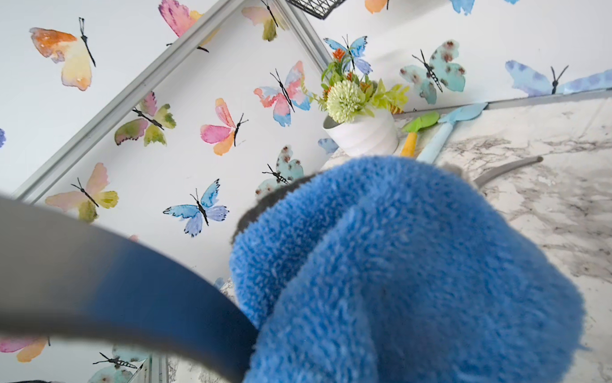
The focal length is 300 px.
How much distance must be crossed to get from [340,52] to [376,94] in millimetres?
121

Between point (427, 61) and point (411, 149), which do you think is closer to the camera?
point (411, 149)

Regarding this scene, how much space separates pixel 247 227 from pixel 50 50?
2.400 feet

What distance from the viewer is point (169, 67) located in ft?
2.09

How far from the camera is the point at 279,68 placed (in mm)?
772

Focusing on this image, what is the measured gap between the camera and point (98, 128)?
591 mm

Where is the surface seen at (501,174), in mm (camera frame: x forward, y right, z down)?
(385, 253, -20)

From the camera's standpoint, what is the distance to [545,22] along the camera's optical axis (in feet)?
1.33

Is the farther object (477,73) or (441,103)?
(441,103)

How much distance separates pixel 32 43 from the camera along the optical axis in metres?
0.58

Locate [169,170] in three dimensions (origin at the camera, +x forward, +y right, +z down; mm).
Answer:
(699, -309, -41)

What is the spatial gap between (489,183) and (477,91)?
232 millimetres

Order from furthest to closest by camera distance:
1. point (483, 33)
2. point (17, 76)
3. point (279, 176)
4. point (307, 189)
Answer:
point (279, 176) → point (17, 76) → point (483, 33) → point (307, 189)

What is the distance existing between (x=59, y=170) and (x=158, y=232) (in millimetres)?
214

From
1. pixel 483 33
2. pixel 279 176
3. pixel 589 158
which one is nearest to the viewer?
pixel 589 158

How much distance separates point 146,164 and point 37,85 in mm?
217

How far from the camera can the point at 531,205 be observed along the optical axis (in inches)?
13.03

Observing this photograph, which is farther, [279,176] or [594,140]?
[279,176]

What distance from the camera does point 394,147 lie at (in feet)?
1.96

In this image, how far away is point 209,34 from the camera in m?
0.70

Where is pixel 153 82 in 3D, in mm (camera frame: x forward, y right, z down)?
(623, -302, -199)

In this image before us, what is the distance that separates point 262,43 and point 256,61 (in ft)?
0.14

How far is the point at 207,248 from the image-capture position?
2.451ft
